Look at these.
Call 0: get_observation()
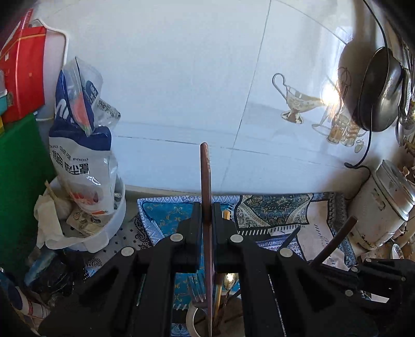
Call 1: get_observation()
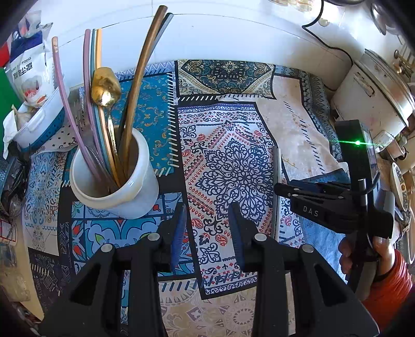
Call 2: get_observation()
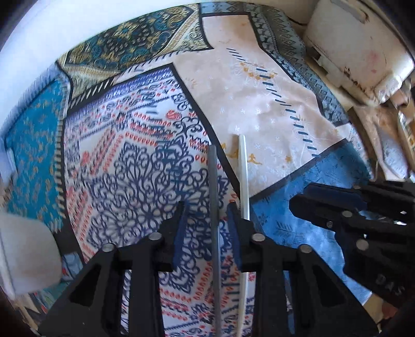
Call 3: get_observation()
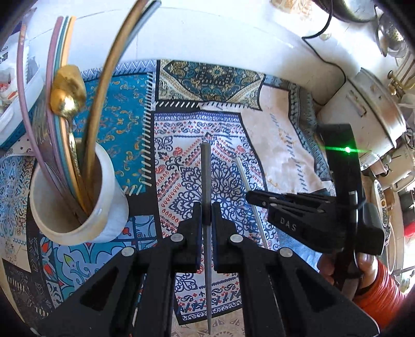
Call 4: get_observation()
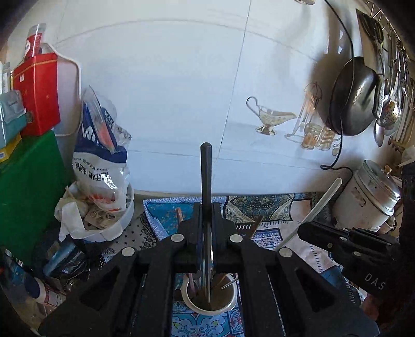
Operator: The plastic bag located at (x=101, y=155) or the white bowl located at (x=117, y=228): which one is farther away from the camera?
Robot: The white bowl, by depth.
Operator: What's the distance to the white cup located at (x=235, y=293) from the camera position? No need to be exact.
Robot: Estimated at 20 centimetres.
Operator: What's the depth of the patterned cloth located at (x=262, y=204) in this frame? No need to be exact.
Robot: It's 47 centimetres away.
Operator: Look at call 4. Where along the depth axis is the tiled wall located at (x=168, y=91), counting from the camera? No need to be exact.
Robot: Depth: 28 centimetres.
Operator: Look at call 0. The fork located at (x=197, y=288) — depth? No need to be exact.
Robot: It's 23 centimetres away.
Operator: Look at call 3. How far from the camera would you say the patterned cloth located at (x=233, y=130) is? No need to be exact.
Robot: The patterned cloth located at (x=233, y=130) sits about 29 centimetres away.
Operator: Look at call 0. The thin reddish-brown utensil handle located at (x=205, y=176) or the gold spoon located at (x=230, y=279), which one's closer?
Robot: Going with the thin reddish-brown utensil handle.
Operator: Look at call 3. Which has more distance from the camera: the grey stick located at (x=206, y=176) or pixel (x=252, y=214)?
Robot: Pixel (x=252, y=214) sits farther back.
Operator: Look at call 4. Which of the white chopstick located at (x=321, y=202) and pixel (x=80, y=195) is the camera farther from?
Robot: Pixel (x=80, y=195) is deeper.
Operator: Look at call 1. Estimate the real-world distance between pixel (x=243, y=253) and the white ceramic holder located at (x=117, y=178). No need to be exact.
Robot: Around 16 centimetres.
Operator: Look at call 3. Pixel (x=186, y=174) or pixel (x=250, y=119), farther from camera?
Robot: The more distant is pixel (x=250, y=119).
